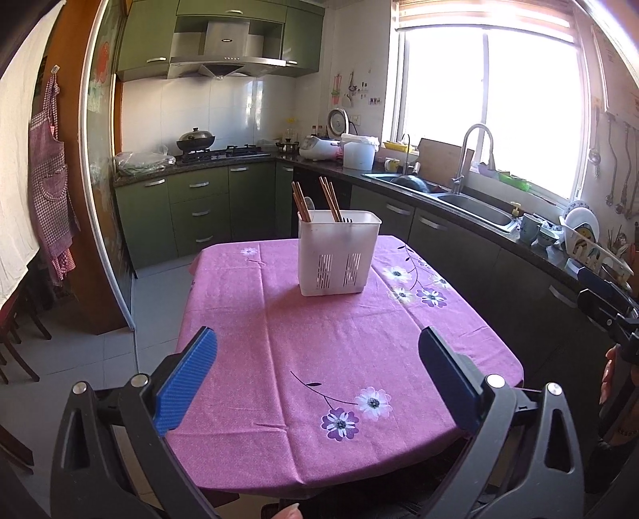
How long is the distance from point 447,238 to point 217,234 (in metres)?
1.658

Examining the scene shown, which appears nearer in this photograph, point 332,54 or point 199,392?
point 199,392

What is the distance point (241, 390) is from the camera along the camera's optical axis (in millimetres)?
293

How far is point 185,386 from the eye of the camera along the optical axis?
0.253ft

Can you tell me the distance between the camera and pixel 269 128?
2.194 m

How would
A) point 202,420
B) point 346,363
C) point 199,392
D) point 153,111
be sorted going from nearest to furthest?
point 202,420
point 199,392
point 346,363
point 153,111

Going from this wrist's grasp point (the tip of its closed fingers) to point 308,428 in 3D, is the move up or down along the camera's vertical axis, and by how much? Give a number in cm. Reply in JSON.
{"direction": "down", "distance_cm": 17.2}

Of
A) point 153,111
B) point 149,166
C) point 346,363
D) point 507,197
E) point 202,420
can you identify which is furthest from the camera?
point 153,111

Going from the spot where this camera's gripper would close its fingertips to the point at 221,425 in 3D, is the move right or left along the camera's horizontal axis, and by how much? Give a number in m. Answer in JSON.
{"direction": "left", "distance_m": 0.120}

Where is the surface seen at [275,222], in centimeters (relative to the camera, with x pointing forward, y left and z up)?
(213.5, 36.9, 34.6)

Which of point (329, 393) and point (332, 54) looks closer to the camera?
point (329, 393)

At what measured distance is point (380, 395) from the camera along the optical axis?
0.300 m

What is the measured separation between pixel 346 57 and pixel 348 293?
6.973 ft

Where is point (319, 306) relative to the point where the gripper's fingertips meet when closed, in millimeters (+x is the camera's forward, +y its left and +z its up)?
(330, -5, -50)

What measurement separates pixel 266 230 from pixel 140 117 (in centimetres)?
159.5

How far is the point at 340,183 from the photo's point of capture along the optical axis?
4.313ft

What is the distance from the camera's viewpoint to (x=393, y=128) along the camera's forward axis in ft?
5.342

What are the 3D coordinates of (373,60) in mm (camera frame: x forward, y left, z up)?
(1396, -435, 1558)

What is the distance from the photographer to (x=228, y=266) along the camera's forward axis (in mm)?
558

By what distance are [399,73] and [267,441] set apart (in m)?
2.131

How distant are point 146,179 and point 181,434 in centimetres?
168.7

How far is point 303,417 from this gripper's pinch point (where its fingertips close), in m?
0.213

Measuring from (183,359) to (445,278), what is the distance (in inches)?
40.34

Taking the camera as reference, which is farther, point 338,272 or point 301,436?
point 338,272

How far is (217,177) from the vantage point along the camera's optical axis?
5.372 feet

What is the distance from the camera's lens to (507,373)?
1.017 ft

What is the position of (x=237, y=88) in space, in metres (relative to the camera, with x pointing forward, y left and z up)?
(1.802, 0.749, 1.630)
